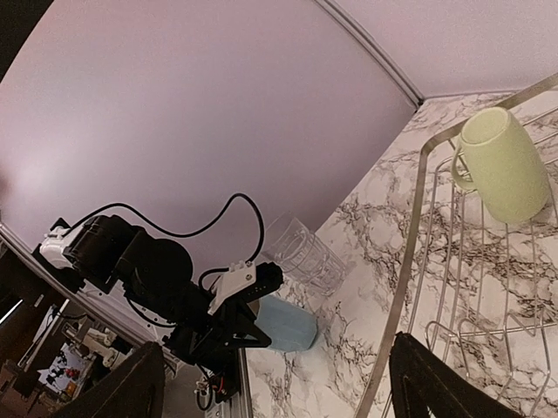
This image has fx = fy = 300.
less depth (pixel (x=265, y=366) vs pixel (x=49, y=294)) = pixel (x=265, y=366)
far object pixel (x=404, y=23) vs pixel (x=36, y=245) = pixel (x=36, y=245)
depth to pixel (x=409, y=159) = 0.548 m
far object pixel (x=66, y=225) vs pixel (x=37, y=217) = pixel (x=37, y=217)
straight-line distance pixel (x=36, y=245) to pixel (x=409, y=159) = 0.957 m
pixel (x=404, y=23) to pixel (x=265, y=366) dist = 0.726 m
